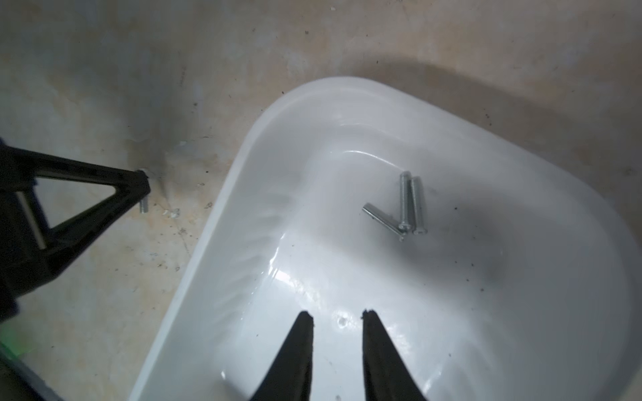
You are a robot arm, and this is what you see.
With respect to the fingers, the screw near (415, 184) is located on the right.
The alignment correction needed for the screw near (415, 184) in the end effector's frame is 2.3 in right and 1.2 in up.
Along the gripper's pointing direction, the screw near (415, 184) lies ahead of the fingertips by 2.8 in.
